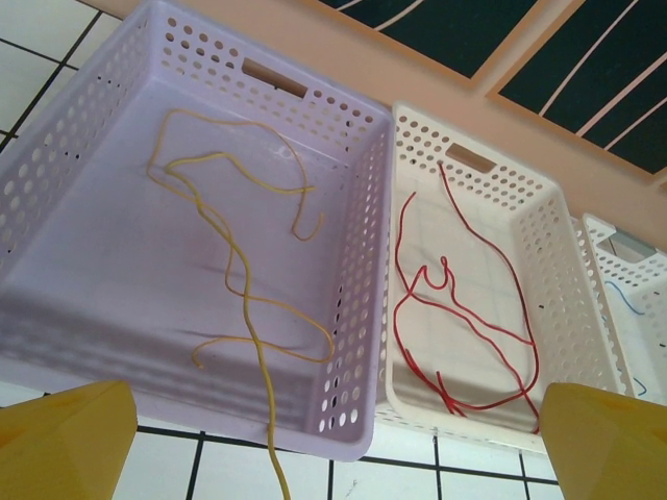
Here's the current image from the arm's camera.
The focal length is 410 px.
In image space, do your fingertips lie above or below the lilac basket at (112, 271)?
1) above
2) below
2)

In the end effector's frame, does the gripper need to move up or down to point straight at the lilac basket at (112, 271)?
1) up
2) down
2)

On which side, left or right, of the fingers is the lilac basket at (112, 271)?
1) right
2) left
2)

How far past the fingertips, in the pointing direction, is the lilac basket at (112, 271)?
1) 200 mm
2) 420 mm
1)

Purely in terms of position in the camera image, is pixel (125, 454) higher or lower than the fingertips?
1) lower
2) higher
1)

